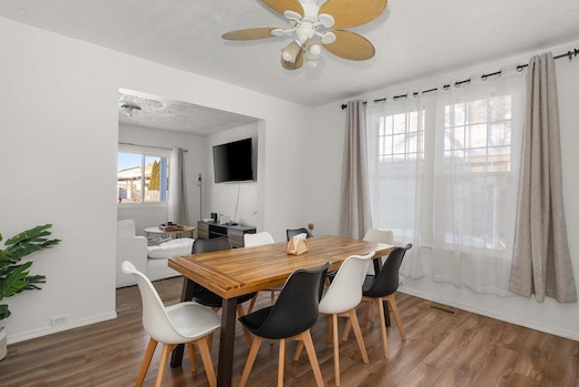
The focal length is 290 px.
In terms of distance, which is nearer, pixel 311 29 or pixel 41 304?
pixel 311 29

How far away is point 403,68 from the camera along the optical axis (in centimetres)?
321

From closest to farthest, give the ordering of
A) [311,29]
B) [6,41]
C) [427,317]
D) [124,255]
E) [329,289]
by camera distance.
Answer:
[311,29], [329,289], [6,41], [427,317], [124,255]

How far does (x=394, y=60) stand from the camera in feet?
9.90

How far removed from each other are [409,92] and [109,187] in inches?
141

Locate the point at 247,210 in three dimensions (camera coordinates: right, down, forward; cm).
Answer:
(-85, 33, 590)

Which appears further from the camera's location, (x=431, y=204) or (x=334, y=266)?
(x=431, y=204)

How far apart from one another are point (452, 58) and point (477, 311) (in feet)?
8.80

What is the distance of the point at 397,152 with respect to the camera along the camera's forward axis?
12.2ft

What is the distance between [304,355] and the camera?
7.50 feet

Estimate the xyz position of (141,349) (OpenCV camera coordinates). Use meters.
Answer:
(-1.19, 1.25, 2.37)

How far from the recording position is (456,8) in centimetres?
211

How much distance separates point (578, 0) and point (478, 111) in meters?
1.14

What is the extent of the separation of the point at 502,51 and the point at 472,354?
109 inches

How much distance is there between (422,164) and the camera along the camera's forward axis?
3493mm

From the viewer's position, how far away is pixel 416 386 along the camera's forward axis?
194cm

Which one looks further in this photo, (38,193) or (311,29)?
(38,193)

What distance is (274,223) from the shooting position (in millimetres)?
4501

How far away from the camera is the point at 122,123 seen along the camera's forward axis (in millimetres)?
5877

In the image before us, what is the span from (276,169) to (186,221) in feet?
10.7

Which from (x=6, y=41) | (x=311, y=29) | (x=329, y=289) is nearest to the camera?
(x=311, y=29)

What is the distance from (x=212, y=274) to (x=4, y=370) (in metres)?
1.71

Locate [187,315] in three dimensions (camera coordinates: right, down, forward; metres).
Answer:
(-0.64, 0.76, 1.85)
